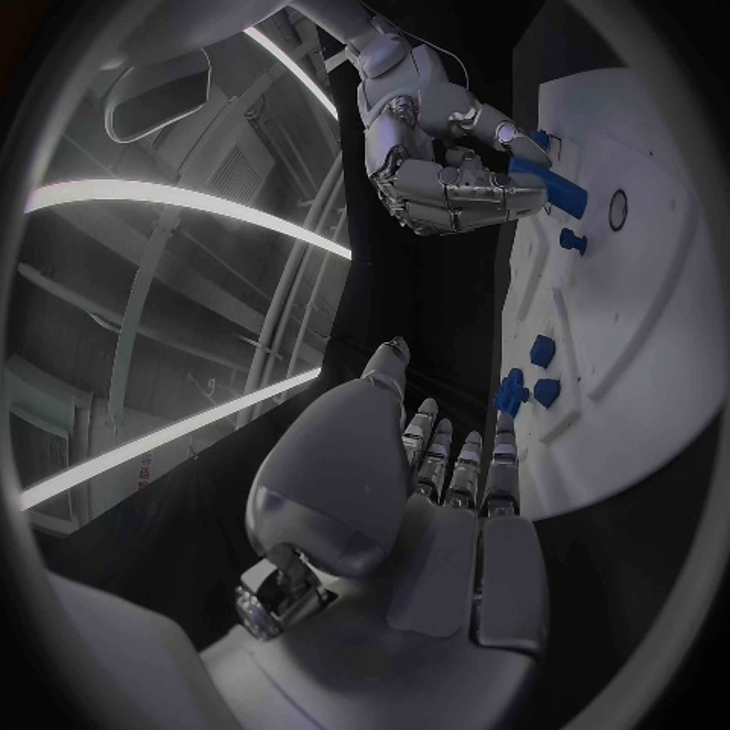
Prompt: please estimate depth for the surface at x=536, y=260
Report lengths in centimetres.
Response: 16.5 cm

Prompt: please estimate depth for the surface at x=525, y=311
Report lengths in centimetres.
Response: 20.6 cm

Prompt: please estimate depth for the surface at x=555, y=330
Report lengths in centimetres.
Response: 11.6 cm

